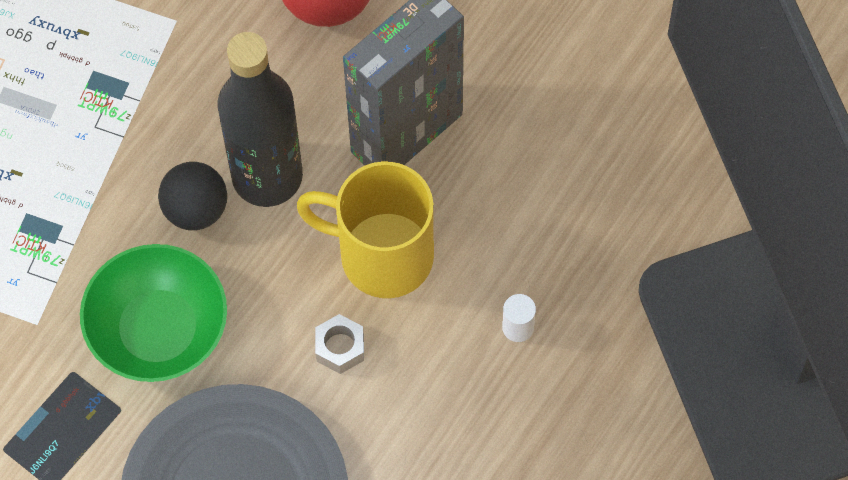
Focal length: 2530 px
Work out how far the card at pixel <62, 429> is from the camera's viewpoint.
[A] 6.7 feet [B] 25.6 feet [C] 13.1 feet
[A] 6.7 feet
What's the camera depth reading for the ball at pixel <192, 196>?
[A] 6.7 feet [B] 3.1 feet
[A] 6.7 feet
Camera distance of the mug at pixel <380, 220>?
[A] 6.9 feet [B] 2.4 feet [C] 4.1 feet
[A] 6.9 feet
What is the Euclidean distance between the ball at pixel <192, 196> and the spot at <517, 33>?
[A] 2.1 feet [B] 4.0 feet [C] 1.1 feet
[C] 1.1 feet
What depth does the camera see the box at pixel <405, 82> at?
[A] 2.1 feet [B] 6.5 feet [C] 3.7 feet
[B] 6.5 feet
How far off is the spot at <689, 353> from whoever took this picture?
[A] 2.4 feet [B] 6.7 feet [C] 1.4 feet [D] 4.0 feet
[B] 6.7 feet
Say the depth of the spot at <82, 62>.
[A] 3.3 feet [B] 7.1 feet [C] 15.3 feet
[B] 7.1 feet
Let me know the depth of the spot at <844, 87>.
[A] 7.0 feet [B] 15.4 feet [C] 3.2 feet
[A] 7.0 feet
